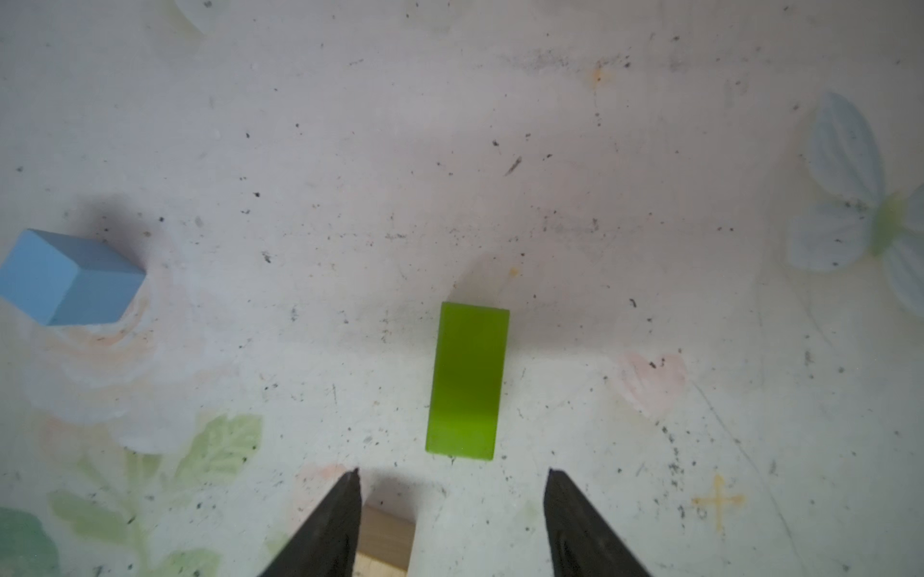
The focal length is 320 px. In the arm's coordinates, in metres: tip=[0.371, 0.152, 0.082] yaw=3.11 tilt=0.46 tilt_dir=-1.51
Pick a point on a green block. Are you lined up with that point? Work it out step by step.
Green block: pixel (473, 327)
Going straight down, the gripper lands at: (454, 430)
Error right in the image ~ 0.008 m
Error up in the image ~ 0.041 m
Image right, in the arm's axes = (cos(yaw), sin(yaw)) = (cos(3.11), sin(3.11)) = (-1.000, 0.032)
Image up, in the arm's axes = (-sin(yaw), cos(yaw)) = (-0.032, -1.000)
Move = error right * image right + error up * image up = 0.008 * (-1.000, 0.032) + 0.041 * (-0.032, -1.000) = (-0.009, -0.041) m
New position = tip + move = (0.371, 0.152) + (-0.009, -0.041) = (0.362, 0.111) m
Distance to move = sqrt((-0.009)**2 + (-0.041)**2) = 0.042 m
Lined up (within 0.02 m)? 0.042 >= 0.02, so no
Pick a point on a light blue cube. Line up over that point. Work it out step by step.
Light blue cube: pixel (69, 281)
Going straight down, the gripper lands at: (454, 430)
Error right in the image ~ -0.165 m
Error up in the image ~ 0.061 m
Image right, in the arm's axes = (cos(yaw), sin(yaw)) = (cos(3.11), sin(3.11)) = (-1.000, 0.032)
Image up, in the arm's axes = (-sin(yaw), cos(yaw)) = (-0.032, -1.000)
Move = error right * image right + error up * image up = -0.165 * (-1.000, 0.032) + 0.061 * (-0.032, -1.000) = (0.163, -0.066) m
New position = tip + move = (0.371, 0.152) + (0.163, -0.066) = (0.534, 0.086) m
Distance to move = sqrt(0.163**2 + (-0.066)**2) = 0.176 m
Lined up to begin with (within 0.02 m)? 0.176 >= 0.02, so no
